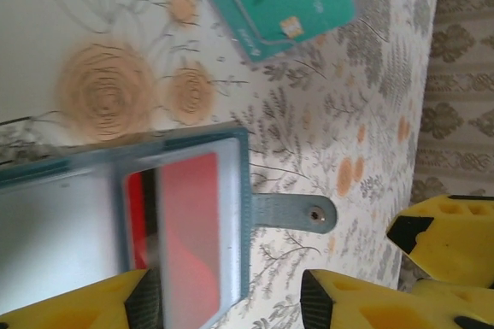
[request] How far laterally do the gripper fingers have to travel to be aligned with the teal card (inches)? Digits only. Positive means right.
[reply] +0.9
[request] how far in front of the tool tip is the teal card, along the approach
Answer in inches. Digits only.
[reply] 3.9
[request] Does the hand have to go higher or lower in its camera image to point at the teal card?
[reply] up
